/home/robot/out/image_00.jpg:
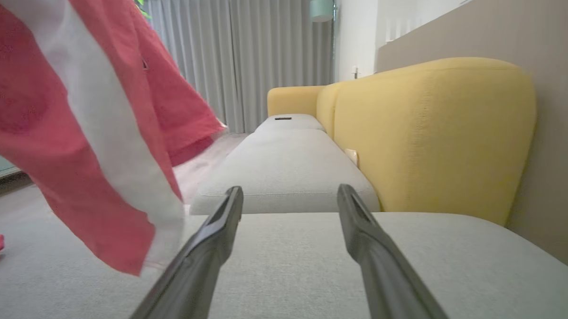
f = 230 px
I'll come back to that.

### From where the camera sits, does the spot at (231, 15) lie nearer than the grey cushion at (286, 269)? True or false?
False.

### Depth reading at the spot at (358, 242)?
The depth is 3.1 inches.

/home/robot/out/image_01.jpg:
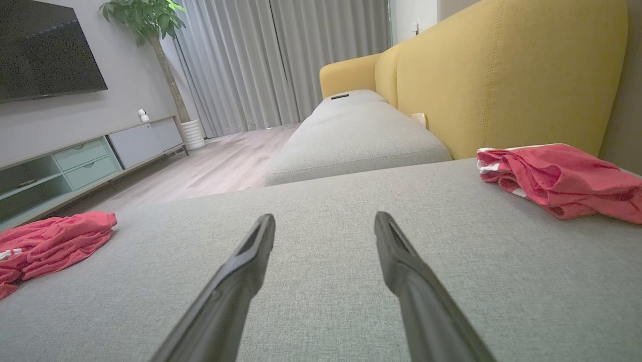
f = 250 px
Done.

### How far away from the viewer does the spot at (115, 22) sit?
Roughly 101.6 inches from the viewpoint.

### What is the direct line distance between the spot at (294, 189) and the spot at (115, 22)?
About 143.0 inches.

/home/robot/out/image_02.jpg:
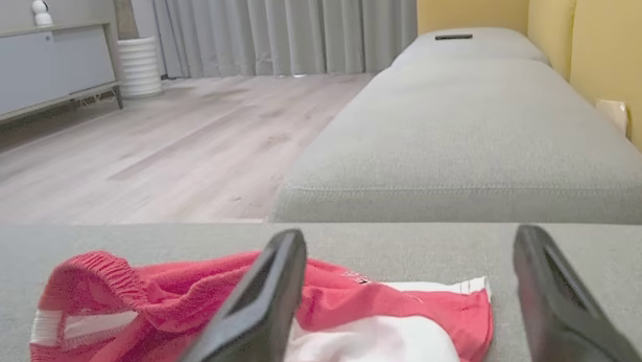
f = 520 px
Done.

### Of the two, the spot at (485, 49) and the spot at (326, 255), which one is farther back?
Looks like the spot at (485, 49).

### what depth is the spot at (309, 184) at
It's about 28.8 inches away.

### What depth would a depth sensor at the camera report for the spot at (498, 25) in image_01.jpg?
Maybe 19.4 inches.

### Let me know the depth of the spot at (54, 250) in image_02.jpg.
Maybe 20.0 inches.

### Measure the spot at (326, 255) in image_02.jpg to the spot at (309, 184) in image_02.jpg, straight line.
12.6 inches or so.

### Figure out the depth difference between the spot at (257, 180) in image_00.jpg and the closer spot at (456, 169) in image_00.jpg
It's 6.6 inches deeper.

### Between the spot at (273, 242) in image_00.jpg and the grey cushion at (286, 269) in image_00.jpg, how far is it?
About 2.5 inches, straight-line.

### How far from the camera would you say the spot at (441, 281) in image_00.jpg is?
It's about 10.5 inches away.

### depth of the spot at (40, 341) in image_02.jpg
About 11.7 inches from the camera.

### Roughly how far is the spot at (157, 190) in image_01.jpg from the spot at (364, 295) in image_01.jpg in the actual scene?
88.4 inches

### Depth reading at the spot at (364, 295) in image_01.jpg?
The depth is 8.6 inches.

